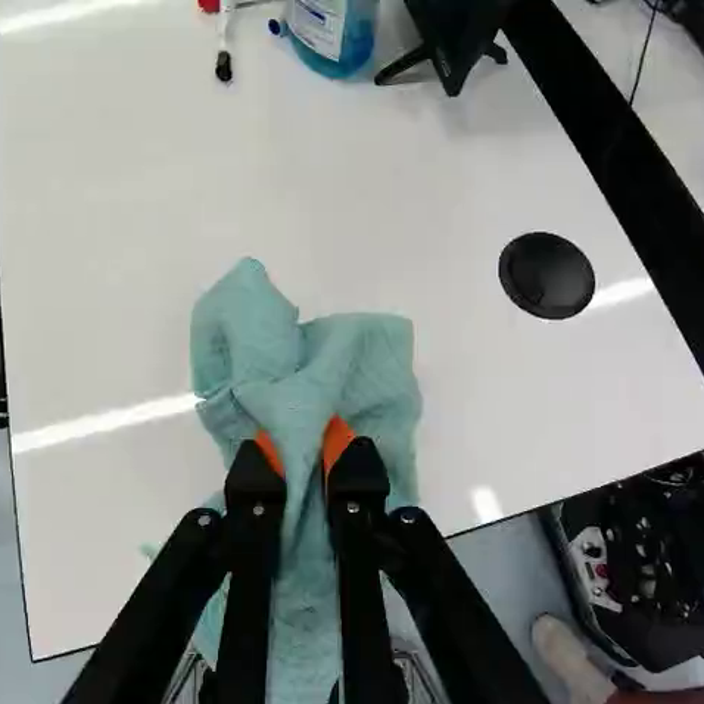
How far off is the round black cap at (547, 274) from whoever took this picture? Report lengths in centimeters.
32.7 cm
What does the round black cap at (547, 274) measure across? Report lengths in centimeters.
9.0 cm
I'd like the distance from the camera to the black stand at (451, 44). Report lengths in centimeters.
30.8 cm
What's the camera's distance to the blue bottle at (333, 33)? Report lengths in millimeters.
343 mm
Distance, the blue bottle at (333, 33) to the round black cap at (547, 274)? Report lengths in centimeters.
31.5 cm
